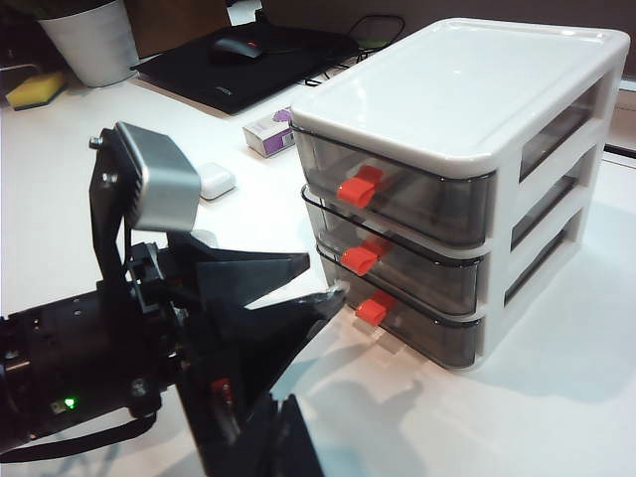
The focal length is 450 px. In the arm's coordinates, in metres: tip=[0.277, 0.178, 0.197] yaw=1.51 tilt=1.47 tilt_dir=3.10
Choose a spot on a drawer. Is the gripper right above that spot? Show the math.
Drawer: at (458, 190)
Spot straight below the gripper: below the image
Gap right in the image ≈ 0.064 m
Gap up in the image ≈ 0.124 m
Image right, in the arm's axes = (cos(yaw), sin(yaw)) = (cos(1.51), sin(1.51)) = (0.061, 0.998)
Image up, in the arm's axes = (-sin(yaw), cos(yaw)) = (-0.998, 0.061)
Move = gap right * image right + gap up * image up = 0.064 * (0.061, 0.998) + 0.124 * (-0.998, 0.061) = (-0.120, 0.071) m
Goal = tip + move = (0.277, 0.178) + (-0.120, 0.071) = (0.157, 0.249) m
Length of the move = sqrt((-0.120)^2 + 0.071^2) = 0.139 m
Lined up (within 0.02 m)? 0.139 >= 0.02, so no
